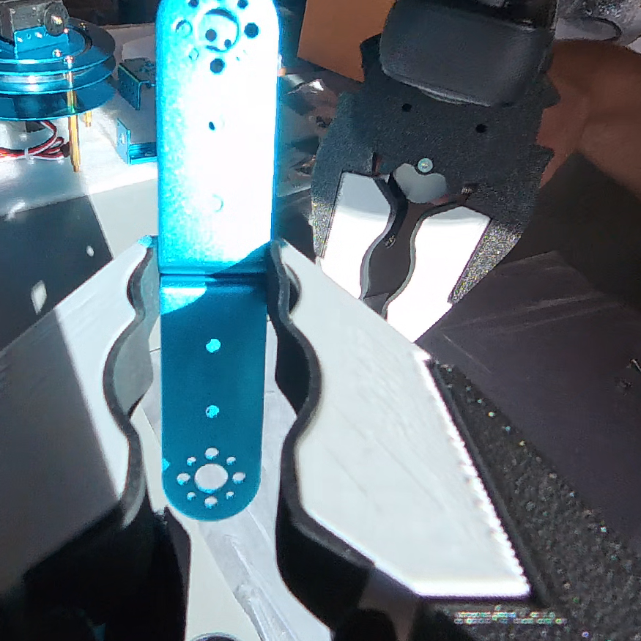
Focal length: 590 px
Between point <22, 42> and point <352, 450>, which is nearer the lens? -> Point <352, 450> is closer to the camera.
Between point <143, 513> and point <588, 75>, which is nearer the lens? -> Point <143, 513> is closer to the camera.
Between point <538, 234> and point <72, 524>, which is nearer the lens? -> Point <72, 524> is closer to the camera.
